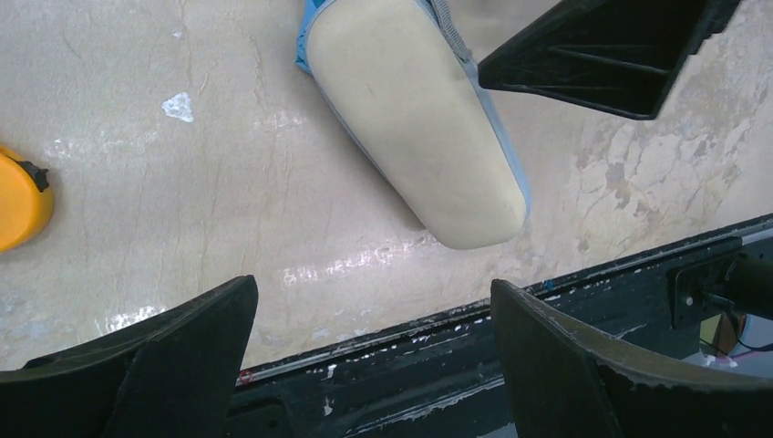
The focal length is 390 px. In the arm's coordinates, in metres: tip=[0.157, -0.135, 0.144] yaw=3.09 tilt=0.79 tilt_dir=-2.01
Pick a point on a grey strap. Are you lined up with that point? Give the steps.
Grey strap: pixel (462, 55)
Where the gripper would land if lowered straight down: (309, 231)
Offset right in the image ≈ 0.073 m
Offset up in the image ≈ 0.107 m
Image right, in the arm's axes = (cos(yaw), sin(yaw)) = (cos(3.09), sin(3.09)) = (-0.999, 0.052)
Image up, in the arm's axes = (-sin(yaw), cos(yaw)) = (-0.052, -0.999)
Move = offset right × image right + offset up × image up = 0.073 × (-0.999, 0.052) + 0.107 × (-0.052, -0.999) = (-0.078, -0.103) m
New position = tip + move = (0.157, -0.135) + (-0.078, -0.103) = (0.079, -0.238) m
Distance to move = √((-0.078)² + (-0.103)²) = 0.129 m
Lined up (within 0.02 m)? 0.129 ≥ 0.02, so no
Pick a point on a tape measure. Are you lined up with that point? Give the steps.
Tape measure: pixel (25, 191)
Where the gripper would land if lowered straight down: (309, 231)
Offset right in the image ≈ -0.150 m
Offset up in the image ≈ 0.031 m
Image right, in the arm's axes = (cos(yaw), sin(yaw)) = (cos(3.09), sin(3.09)) = (-0.999, 0.052)
Image up, in the arm's axes = (-sin(yaw), cos(yaw)) = (-0.052, -0.999)
Move = offset right × image right + offset up × image up = -0.150 × (-0.999, 0.052) + 0.031 × (-0.052, -0.999) = (0.148, -0.039) m
New position = tip + move = (0.157, -0.135) + (0.148, -0.039) = (0.305, -0.174) m
Distance to move = √(0.148² + (-0.039)²) = 0.153 m
Lined up (within 0.02 m)? 0.153 ≥ 0.02, so no
